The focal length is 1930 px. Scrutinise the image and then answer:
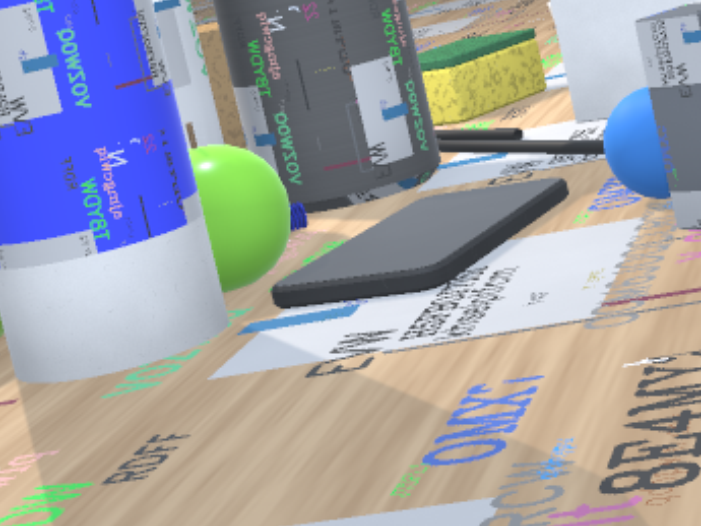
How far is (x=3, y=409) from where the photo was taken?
2.075 ft

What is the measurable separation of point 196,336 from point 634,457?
255mm

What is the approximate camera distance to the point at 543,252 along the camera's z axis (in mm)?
678

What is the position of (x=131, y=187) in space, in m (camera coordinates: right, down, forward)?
(-0.072, -0.025, 0.642)

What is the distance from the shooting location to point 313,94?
0.865m

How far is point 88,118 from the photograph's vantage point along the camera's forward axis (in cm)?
63.4

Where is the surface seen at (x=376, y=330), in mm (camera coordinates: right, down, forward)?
(8, 21, 619)

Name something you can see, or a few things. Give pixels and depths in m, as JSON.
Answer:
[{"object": "jar", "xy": [322, 51], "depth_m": 0.862}]

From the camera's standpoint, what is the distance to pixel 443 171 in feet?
3.015

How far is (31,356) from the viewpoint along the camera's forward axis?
65.7 centimetres

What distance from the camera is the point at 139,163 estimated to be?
0.644m

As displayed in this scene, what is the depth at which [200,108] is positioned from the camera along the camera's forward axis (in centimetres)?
84.7
